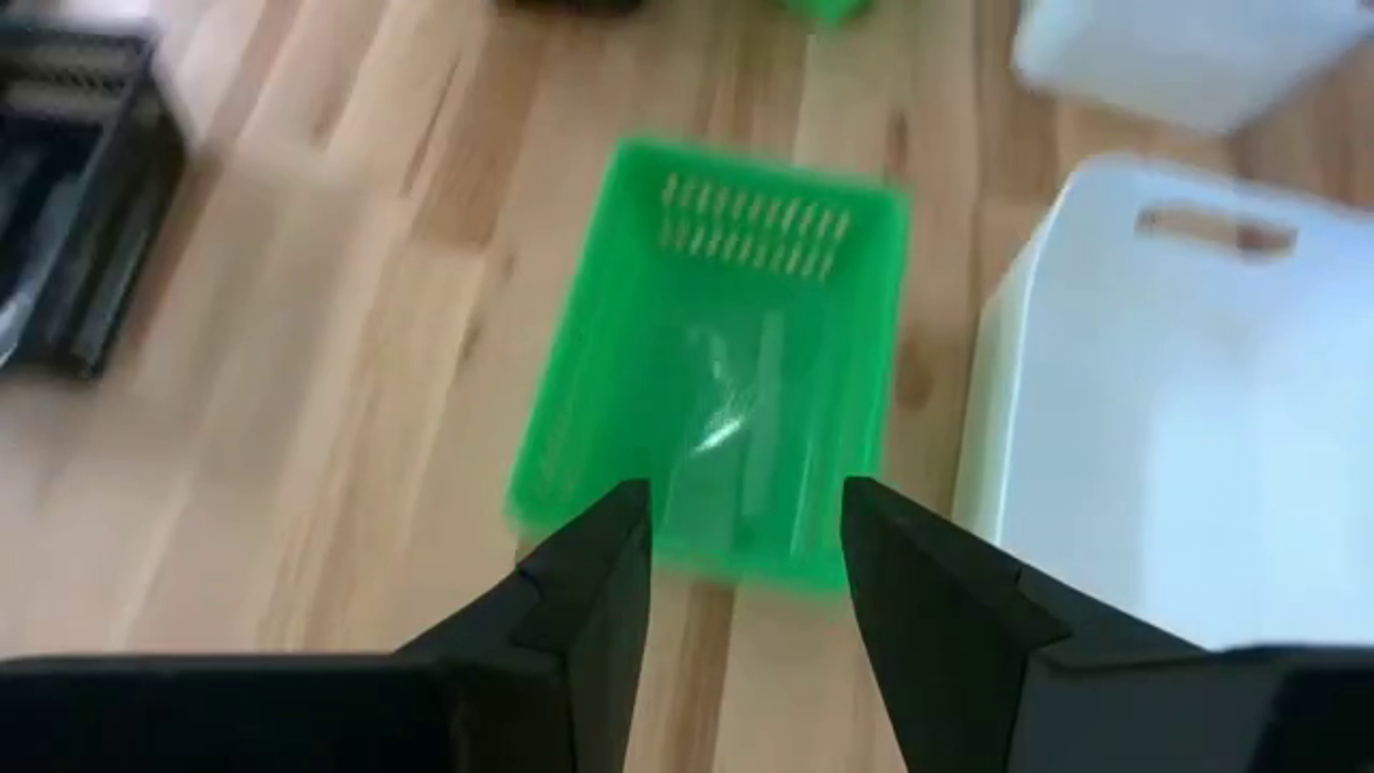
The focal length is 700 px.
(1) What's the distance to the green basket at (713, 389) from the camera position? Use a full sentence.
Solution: The estimated depth of the green basket at (713, 389) from the camera is 11.7 in.
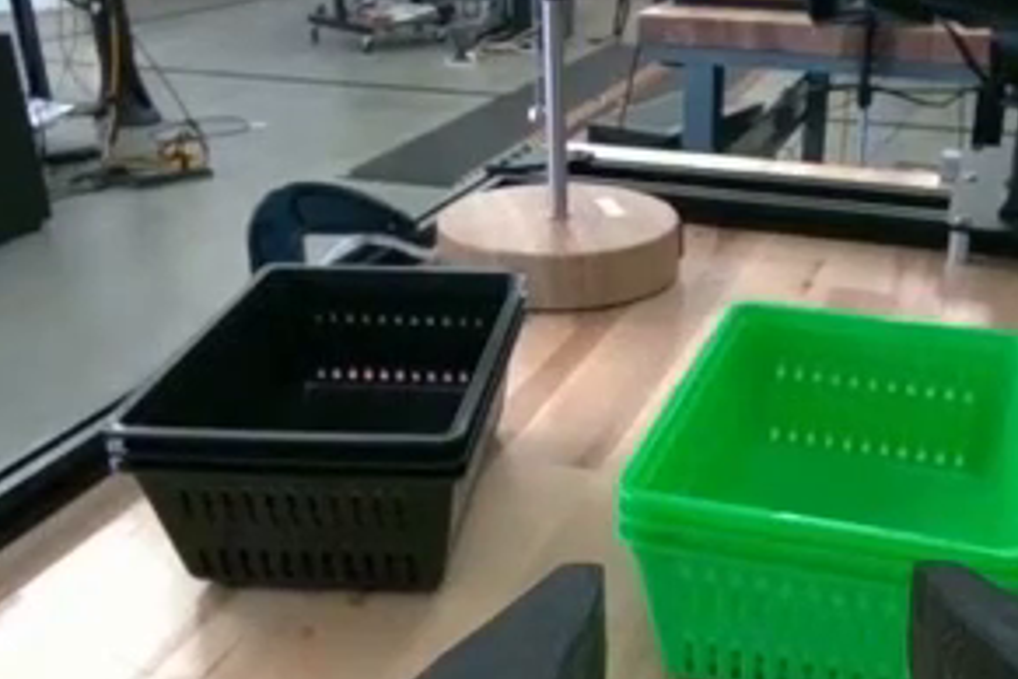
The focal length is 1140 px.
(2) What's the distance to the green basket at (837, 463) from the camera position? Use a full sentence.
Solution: The estimated depth of the green basket at (837, 463) from the camera is 17.5 in.
